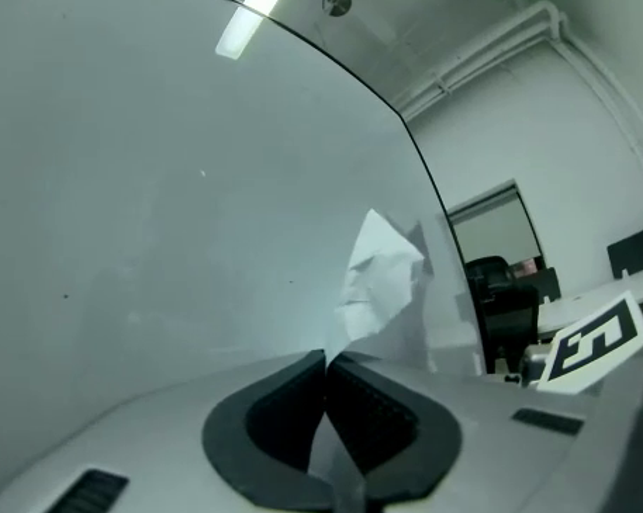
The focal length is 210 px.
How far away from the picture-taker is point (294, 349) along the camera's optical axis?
0.133 metres

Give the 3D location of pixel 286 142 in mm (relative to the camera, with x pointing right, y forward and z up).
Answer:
(-35, 191, 112)

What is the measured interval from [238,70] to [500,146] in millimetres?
2283

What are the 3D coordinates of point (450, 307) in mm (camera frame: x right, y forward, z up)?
(235, 348, -94)

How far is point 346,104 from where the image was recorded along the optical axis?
1.099 feet

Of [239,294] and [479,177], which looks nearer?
[239,294]

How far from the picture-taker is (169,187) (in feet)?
0.357

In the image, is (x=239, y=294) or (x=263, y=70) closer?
(x=239, y=294)

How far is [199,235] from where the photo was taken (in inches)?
4.52

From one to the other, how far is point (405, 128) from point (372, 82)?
2045 millimetres

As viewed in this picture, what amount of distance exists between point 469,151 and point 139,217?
242.7cm

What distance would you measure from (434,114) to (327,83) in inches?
92.38

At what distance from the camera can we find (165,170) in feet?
0.357

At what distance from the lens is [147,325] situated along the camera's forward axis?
84 mm

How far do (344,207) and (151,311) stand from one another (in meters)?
0.187

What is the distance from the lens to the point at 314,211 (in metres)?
0.187

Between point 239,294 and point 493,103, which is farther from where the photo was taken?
point 493,103

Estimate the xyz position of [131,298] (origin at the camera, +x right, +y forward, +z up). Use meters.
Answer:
(-0.092, 0.082, -0.021)

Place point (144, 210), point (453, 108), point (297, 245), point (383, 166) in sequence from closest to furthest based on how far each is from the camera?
point (144, 210), point (297, 245), point (383, 166), point (453, 108)

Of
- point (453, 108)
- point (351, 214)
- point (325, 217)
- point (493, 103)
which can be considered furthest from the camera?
point (453, 108)

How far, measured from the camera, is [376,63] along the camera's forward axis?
5.569 feet

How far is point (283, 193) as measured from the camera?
0.169 meters
